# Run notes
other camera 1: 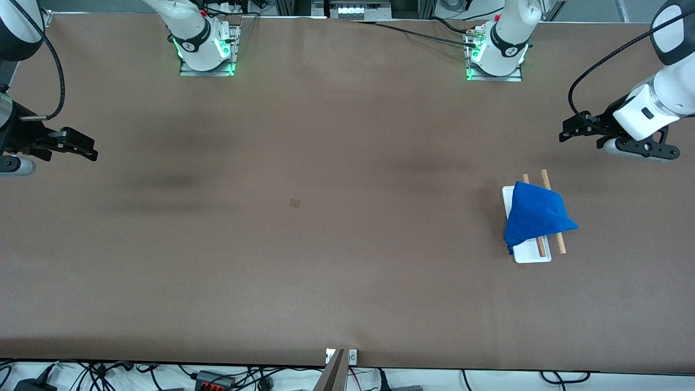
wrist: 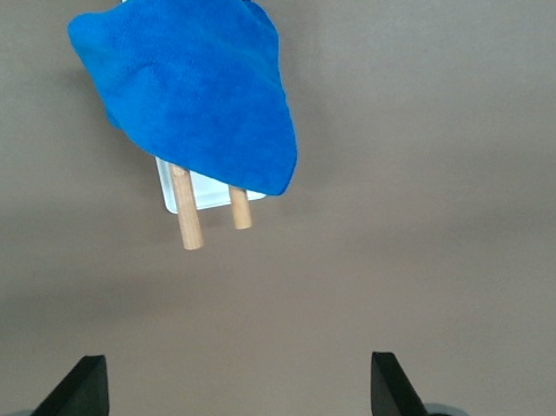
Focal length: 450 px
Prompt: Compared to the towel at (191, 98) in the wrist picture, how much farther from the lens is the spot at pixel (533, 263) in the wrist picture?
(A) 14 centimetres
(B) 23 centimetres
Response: B

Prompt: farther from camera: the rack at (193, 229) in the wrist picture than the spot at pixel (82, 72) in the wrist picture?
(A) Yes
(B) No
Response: B

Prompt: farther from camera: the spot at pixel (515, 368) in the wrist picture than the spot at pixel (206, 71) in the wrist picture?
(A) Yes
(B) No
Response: A

